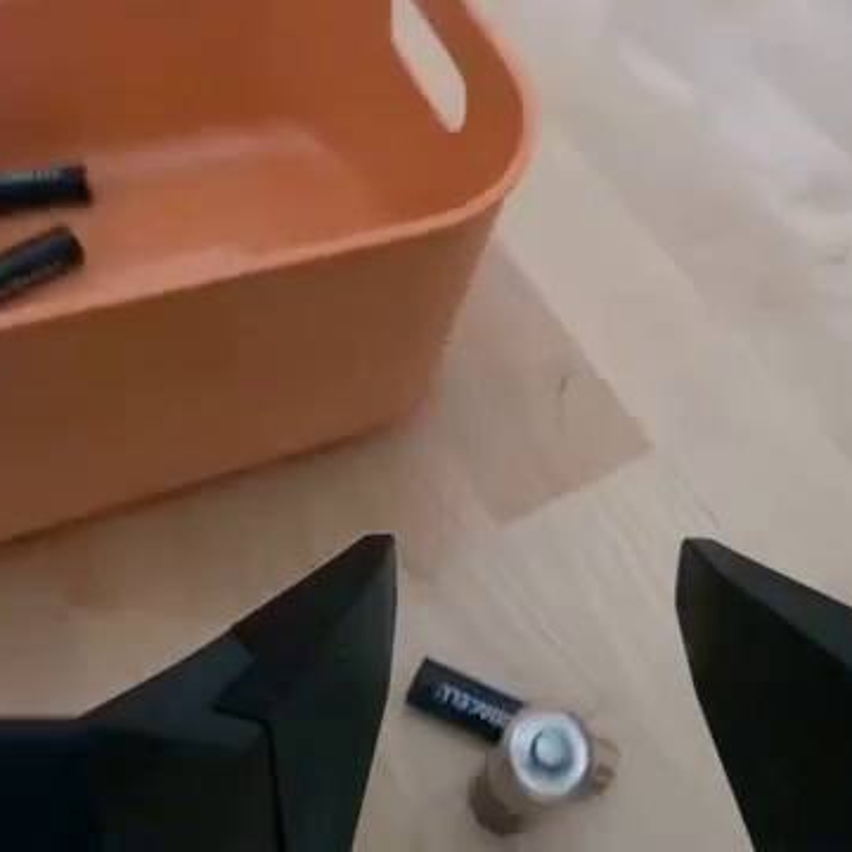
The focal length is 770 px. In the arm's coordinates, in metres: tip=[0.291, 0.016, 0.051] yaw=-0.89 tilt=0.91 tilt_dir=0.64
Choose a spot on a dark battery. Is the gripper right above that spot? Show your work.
Dark battery: pixel (472, 701)
Where the gripper would land: (505, 670)
Gap right in the picture ≈ -0.007 m
Gap up in the picture ≈ -0.007 m
Picture right, in the arm's axes = (cos(yaw), sin(yaw)) = (cos(-0.89), sin(-0.89)) = (0.629, -0.777)
Picture up, in the arm's axes = (-sin(yaw), cos(yaw)) = (0.777, 0.629)
Move = gap right * picture right + gap up * picture up = -0.007 * (0.629, -0.777) + (-0.007) * (0.777, 0.629) = (-0.010, 0.001) m
Goal = tip + move = (0.291, 0.016) + (-0.010, 0.001) = (0.281, 0.017) m
Length of the move = sqrt((-0.010)^2 + 0.001^2) = 0.010 m
Lined up (within 0.02 m)? 0.010 < 0.02, so yes
